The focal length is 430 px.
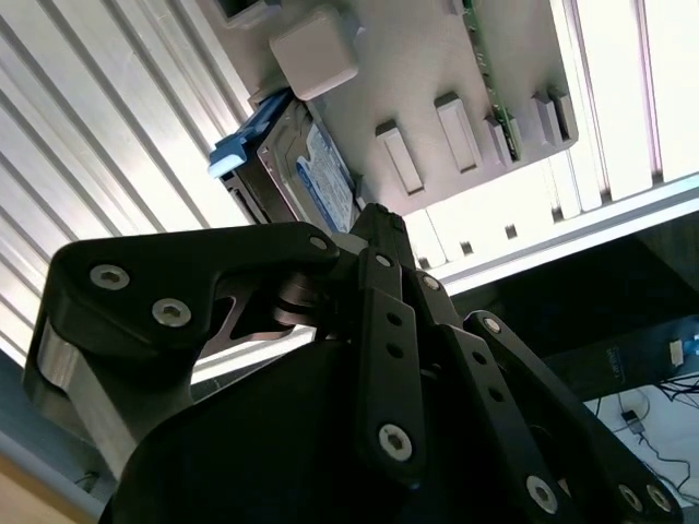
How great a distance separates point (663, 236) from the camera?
3.880 feet

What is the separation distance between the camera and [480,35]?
0.283 metres

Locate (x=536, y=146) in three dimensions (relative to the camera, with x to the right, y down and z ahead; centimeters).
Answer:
(14.2, -8.5, 32.3)

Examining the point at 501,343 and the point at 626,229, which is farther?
the point at 626,229

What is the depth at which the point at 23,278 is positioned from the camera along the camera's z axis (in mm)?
414

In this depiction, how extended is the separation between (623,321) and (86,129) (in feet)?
3.712

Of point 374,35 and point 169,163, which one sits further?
point 169,163

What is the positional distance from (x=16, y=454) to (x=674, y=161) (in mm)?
916

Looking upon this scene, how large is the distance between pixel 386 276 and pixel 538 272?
1329mm

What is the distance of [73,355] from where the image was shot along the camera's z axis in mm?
75

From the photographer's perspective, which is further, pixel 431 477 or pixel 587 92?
pixel 587 92

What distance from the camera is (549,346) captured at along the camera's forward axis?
1084 mm

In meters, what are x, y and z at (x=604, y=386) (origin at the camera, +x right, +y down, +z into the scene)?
(0.650, 0.324, 1.088)

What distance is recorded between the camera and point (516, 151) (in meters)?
0.299

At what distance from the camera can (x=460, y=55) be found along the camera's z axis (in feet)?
0.957

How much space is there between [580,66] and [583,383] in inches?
39.60

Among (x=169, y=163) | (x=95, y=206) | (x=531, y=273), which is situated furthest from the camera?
(x=531, y=273)

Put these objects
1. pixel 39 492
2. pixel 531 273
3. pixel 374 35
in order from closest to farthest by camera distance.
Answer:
pixel 374 35, pixel 39 492, pixel 531 273

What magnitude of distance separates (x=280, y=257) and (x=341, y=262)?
2.1 centimetres

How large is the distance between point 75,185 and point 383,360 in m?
0.377

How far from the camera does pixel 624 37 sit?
289 millimetres

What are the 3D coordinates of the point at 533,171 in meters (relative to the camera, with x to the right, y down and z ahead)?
(0.147, -0.070, 0.343)

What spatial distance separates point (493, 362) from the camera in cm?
9.4
